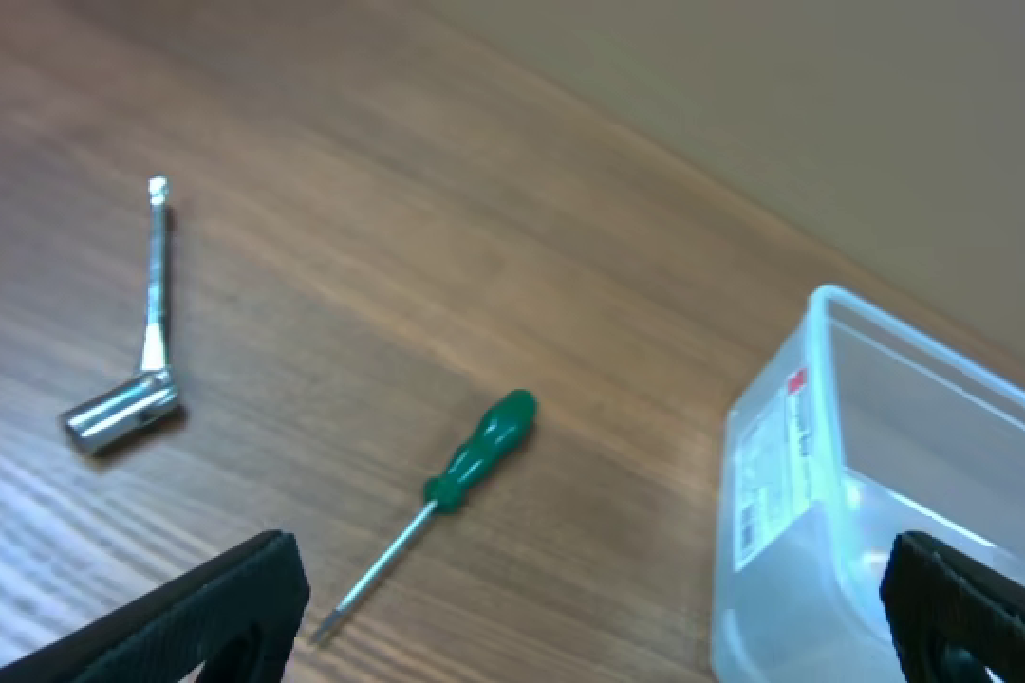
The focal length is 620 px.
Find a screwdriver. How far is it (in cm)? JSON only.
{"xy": [503, 427], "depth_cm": 28.0}
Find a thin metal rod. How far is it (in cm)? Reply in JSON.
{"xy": [405, 537], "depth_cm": 23.6}
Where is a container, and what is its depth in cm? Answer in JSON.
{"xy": [887, 443], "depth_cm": 37.3}
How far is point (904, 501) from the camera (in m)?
0.391
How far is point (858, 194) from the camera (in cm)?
58.8
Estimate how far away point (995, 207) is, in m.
0.565
